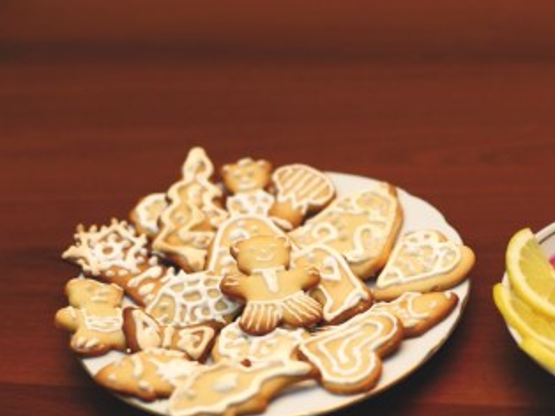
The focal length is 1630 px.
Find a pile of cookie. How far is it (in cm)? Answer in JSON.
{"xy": [253, 289], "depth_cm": 71.8}
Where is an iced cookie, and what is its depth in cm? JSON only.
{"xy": [230, 392], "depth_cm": 66.9}
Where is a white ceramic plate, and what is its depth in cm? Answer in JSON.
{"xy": [391, 367], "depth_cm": 69.1}
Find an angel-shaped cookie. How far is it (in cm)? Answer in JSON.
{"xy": [271, 285], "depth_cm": 72.0}
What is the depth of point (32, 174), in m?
0.885
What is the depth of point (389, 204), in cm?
78.3
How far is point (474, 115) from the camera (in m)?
0.910
